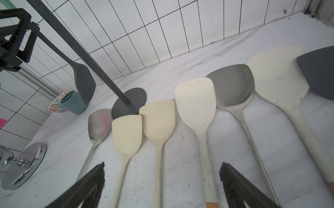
> How far does the hand have to reach forward to get level with the kitchen utensil rack at 90,59?
A) 0.13 m B) 0.44 m C) 0.24 m
C
> So is the kitchen utensil rack at 90,59 left of the fingers, or right of them?
A) right B) left
B
> Up or down, and how much, to bring the fingers in line with the kitchen utensil rack at 90,59 in the wrist camera picture?
A) up: 0.05 m B) down: 0.05 m
A
